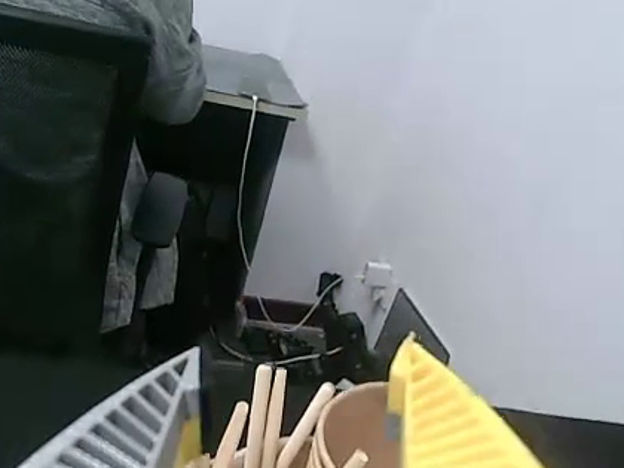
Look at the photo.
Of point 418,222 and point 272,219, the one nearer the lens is point 418,222.
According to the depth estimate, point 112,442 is 3.8 inches from the camera.
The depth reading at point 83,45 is 27.0 inches.
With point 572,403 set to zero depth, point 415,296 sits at 17.0 inches.
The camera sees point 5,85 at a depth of 26.8 inches.
